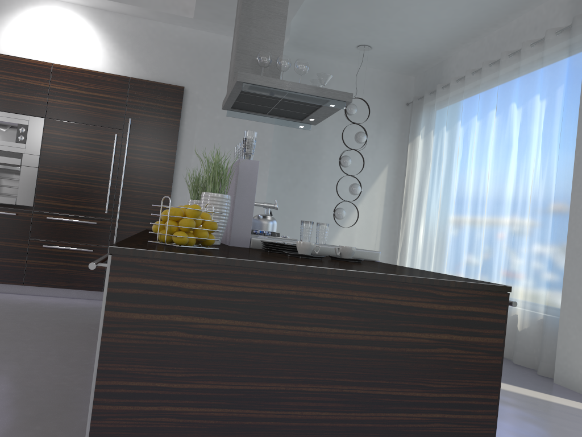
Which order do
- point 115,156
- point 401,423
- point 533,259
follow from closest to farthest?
1. point 401,423
2. point 533,259
3. point 115,156

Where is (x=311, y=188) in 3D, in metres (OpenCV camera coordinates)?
(0.28, -0.42, 7.09)

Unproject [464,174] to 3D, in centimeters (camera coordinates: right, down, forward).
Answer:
(201, -50, 583)

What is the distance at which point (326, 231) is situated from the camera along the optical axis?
9.14 ft

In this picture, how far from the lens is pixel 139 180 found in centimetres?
563

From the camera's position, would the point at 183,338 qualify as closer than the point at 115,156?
Yes

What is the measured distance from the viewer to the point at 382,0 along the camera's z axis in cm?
528

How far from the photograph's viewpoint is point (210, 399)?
1.43 meters

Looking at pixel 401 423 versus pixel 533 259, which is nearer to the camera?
pixel 401 423

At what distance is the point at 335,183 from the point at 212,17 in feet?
9.26

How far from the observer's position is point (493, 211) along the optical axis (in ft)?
17.0

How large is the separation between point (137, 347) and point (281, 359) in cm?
41

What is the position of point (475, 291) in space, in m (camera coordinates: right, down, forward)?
(0.60, 0.24, 1.65)

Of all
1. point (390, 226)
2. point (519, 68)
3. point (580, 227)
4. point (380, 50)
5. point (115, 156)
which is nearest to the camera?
point (580, 227)

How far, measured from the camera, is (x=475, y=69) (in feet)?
19.3

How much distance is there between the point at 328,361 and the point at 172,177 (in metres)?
4.54

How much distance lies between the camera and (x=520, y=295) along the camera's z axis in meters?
4.72

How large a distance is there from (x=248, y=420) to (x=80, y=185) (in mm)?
4665

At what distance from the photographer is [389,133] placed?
740 centimetres

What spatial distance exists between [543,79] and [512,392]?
2851 millimetres

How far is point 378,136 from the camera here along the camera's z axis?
735 cm

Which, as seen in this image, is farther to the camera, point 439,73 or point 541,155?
point 439,73

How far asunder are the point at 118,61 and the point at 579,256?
16.3 ft
